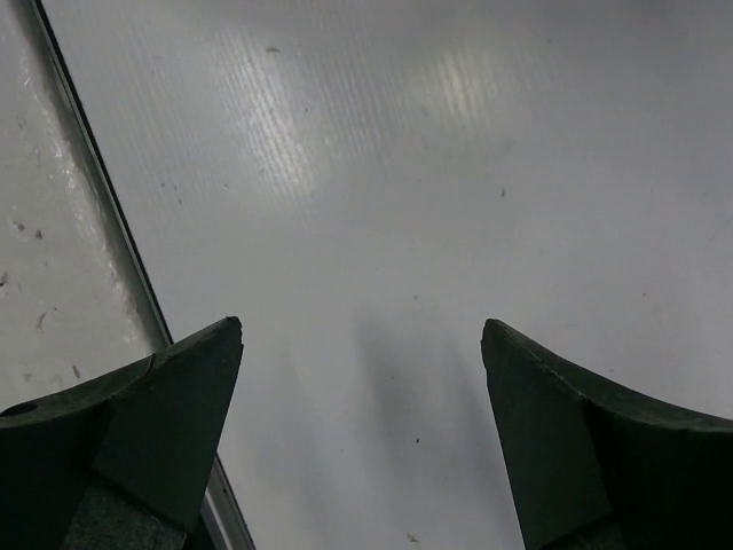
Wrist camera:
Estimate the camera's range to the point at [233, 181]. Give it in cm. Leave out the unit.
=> 23.7
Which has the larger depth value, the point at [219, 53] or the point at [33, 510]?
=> point at [219, 53]
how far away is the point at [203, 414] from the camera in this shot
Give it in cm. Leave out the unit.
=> 11.7
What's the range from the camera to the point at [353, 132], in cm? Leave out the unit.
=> 22.8
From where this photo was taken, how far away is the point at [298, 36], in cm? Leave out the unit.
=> 22.5
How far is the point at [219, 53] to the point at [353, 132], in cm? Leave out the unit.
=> 8.1
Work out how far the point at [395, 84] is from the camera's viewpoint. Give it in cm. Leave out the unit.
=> 22.3
